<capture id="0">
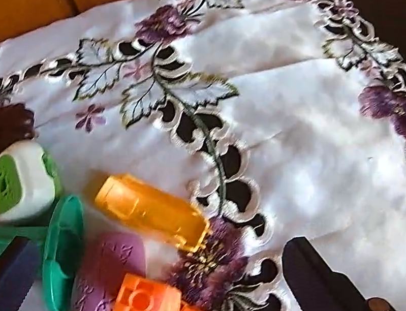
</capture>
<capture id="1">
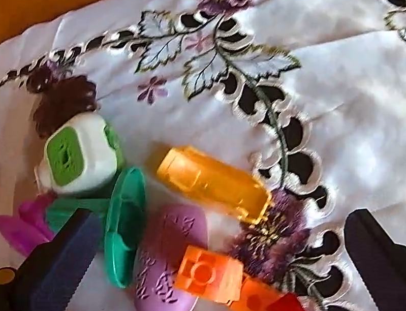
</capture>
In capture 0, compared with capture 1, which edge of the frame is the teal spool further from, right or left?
right
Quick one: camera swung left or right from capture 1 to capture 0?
right
